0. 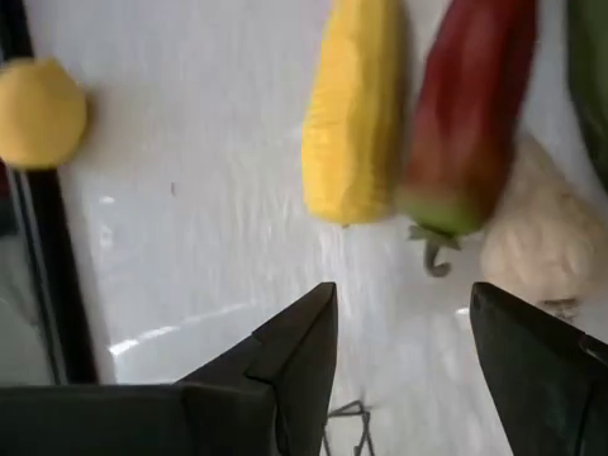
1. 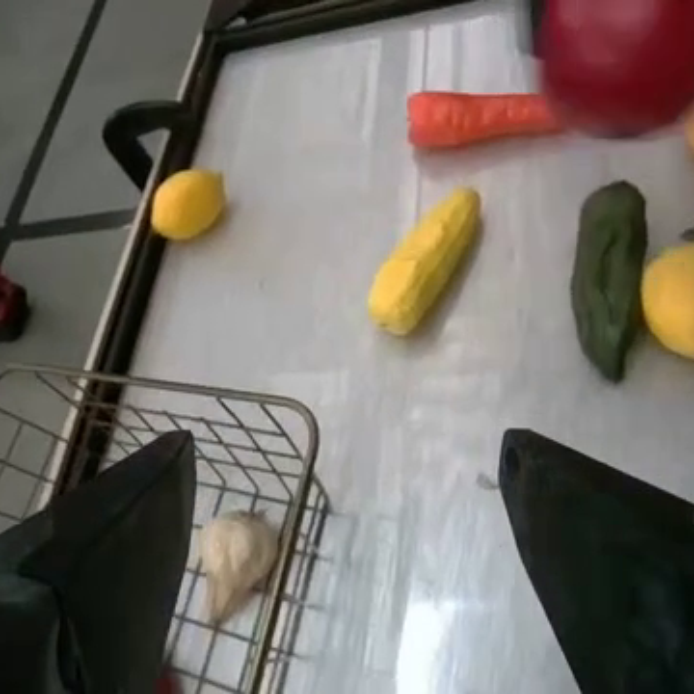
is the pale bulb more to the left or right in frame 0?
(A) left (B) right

B

